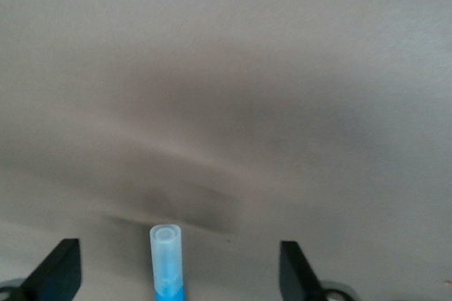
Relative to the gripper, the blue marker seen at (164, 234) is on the left.
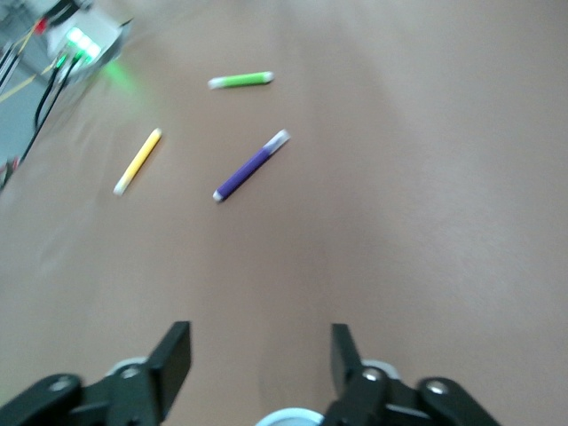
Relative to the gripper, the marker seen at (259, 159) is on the left.
